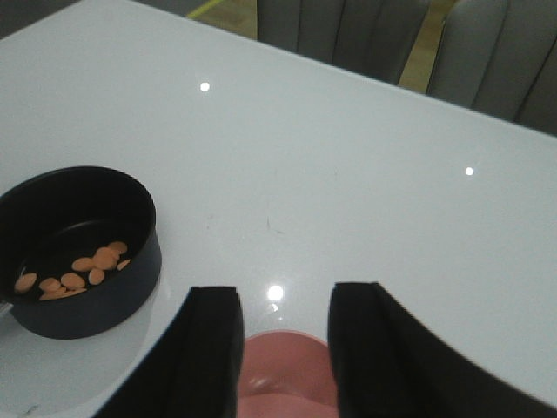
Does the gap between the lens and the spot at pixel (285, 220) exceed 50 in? No
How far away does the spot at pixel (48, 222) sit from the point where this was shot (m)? Its depth is about 0.491 m.
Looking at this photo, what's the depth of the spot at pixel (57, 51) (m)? Around 0.812 m.
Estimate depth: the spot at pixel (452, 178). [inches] Looks like 24.6 in.
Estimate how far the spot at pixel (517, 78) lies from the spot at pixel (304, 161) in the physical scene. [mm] Somewhere around 749 mm.
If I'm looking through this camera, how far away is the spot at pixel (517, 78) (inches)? Its depth is about 42.3 in.
